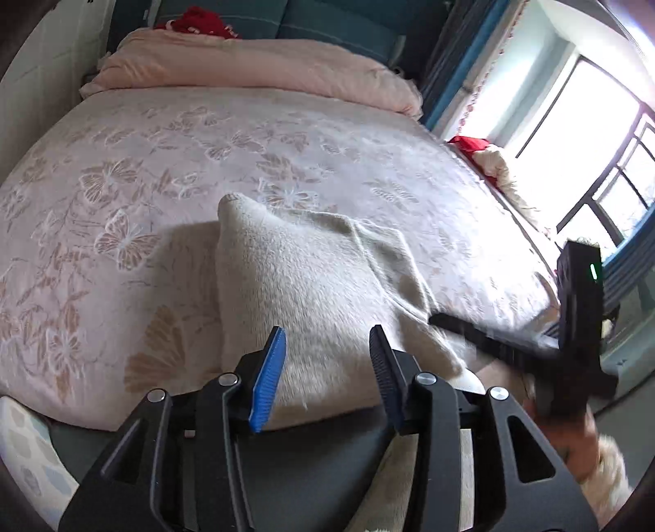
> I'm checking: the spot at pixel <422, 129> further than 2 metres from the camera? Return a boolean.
false
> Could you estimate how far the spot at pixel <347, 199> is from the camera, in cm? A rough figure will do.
Roughly 46 centimetres.
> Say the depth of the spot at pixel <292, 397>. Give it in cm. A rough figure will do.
17 centimetres.
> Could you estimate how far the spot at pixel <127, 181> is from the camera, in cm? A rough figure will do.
30 centimetres, roughly.
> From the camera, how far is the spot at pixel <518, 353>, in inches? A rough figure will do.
Somewhere near 5 inches.
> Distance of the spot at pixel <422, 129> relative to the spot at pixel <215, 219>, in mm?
Roughly 1359 millimetres in a straight line.
